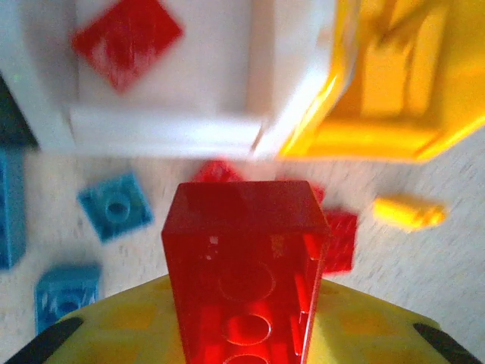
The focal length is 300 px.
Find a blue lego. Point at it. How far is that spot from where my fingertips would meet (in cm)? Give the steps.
Where the fingertips would meet: pixel (246, 290), depth: about 9.3 cm
Blue lego: pixel (117, 208), depth: about 16.7 cm
Ahead = object depth - fingertip depth = 16.7 - 9.3 = 7.4 cm
Right of the fingertips: about -7.2 cm
Down from the fingertips: about -1.9 cm
Total distance = sqrt(ahead^2 + right^2 + down^2) = sqrt(7.4^2 + (-7.2)^2 + (-1.9)^2) = 10.5 cm
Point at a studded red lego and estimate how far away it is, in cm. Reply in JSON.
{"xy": [122, 45], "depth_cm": 14.4}
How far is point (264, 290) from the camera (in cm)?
6.7
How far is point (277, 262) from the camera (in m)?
0.064
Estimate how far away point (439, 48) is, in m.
0.193
